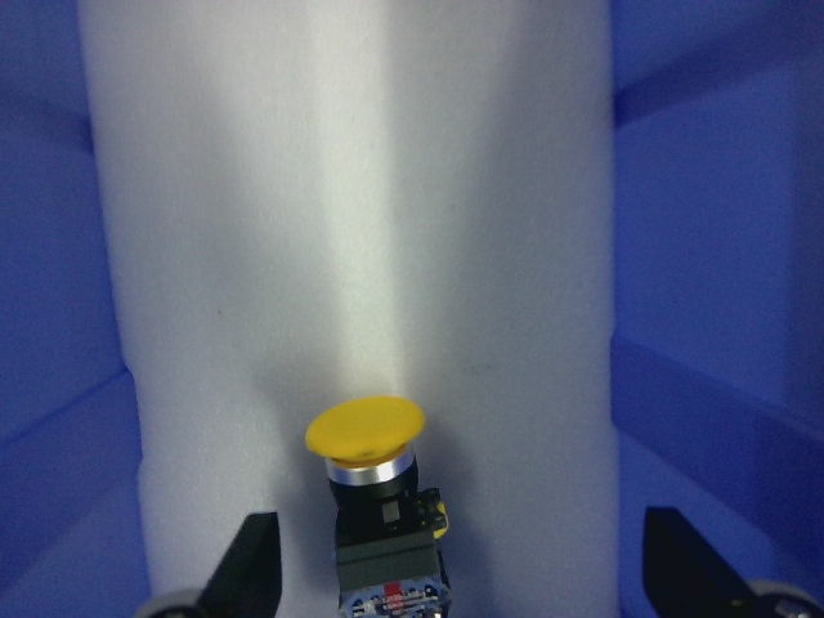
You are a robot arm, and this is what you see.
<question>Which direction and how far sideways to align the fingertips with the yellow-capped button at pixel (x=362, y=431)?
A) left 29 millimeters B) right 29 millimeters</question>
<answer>A</answer>
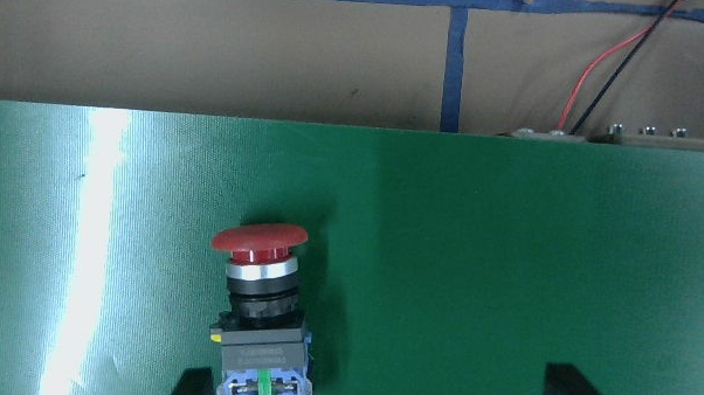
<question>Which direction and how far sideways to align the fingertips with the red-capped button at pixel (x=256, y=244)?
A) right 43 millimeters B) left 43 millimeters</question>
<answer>B</answer>
